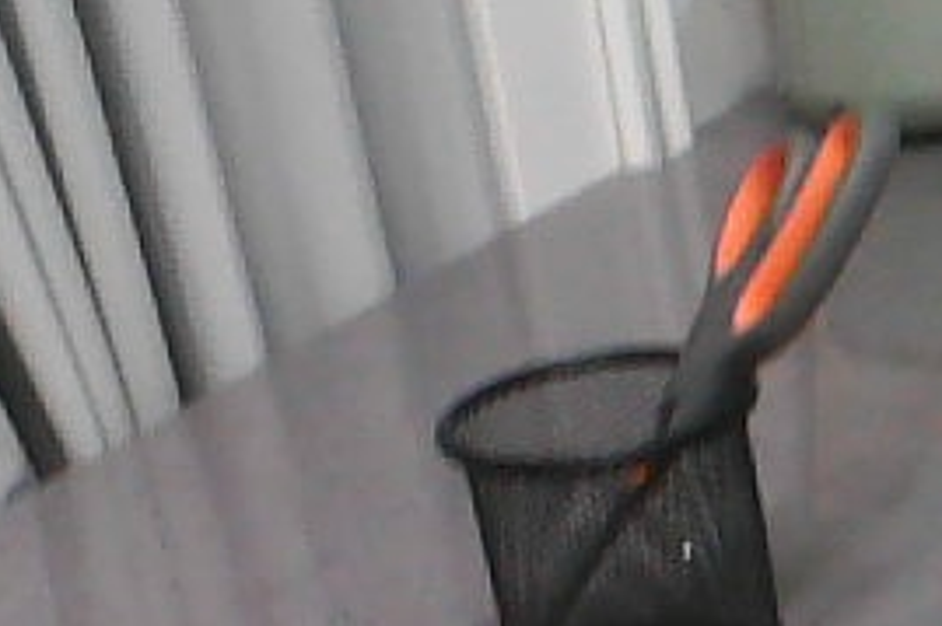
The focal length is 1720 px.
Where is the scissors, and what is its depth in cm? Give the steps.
Position in the image: (796, 215)
Endpoints: (689, 429), (849, 110)
Apparent size = √((849 − 689)² + (429 − 110)²) = 357 px
Real size ≈ 9.9 cm
Depth = focal length × real size / apparent size = 1720 × 9.9 / 357 = 47.7 cm
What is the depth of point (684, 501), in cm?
46.2
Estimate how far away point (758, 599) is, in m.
0.484
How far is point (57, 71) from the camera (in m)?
0.853
